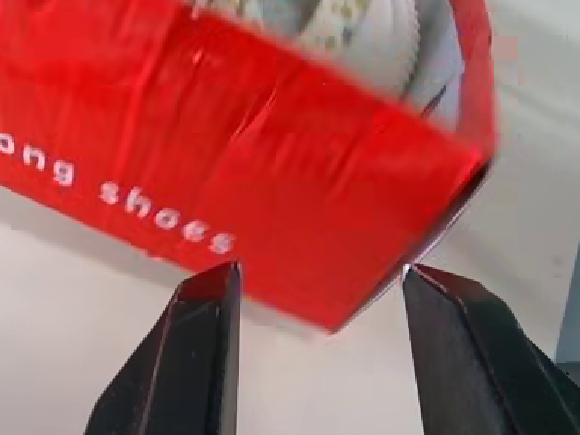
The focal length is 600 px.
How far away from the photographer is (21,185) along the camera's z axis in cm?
16.6

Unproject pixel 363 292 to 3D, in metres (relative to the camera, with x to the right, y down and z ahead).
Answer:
(0.019, 0.020, 0.155)

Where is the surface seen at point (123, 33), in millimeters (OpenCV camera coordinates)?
(-35, -38, 126)

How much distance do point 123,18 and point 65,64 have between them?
0.020 metres

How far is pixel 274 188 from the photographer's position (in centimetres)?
13.8

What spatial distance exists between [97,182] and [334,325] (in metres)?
0.078

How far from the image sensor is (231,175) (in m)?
0.139

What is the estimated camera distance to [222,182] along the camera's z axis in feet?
0.463

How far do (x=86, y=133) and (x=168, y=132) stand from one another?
0.076 feet

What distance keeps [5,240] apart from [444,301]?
0.172m

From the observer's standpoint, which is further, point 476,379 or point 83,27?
point 83,27

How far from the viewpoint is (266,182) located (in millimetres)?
137

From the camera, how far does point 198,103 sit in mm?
129

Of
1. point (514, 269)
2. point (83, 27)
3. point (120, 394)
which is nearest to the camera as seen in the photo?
point (120, 394)

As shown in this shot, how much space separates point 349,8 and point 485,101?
6.7 cm

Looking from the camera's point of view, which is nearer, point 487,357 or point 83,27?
point 487,357

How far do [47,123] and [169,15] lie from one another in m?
0.046

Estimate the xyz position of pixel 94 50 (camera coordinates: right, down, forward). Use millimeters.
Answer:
(-42, -36, 130)

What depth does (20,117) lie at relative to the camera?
0.483 feet

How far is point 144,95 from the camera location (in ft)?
0.431

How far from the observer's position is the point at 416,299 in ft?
0.339

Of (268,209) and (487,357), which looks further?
(268,209)

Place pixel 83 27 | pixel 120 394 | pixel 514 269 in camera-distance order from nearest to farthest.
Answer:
pixel 120 394, pixel 83 27, pixel 514 269
